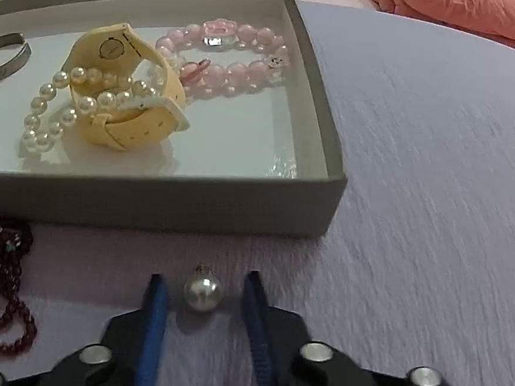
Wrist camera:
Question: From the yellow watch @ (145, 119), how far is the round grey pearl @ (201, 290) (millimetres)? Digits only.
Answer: 76

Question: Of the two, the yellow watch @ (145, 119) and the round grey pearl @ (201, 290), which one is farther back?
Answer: yellow watch

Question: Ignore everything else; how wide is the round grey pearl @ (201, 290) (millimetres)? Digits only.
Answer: 14

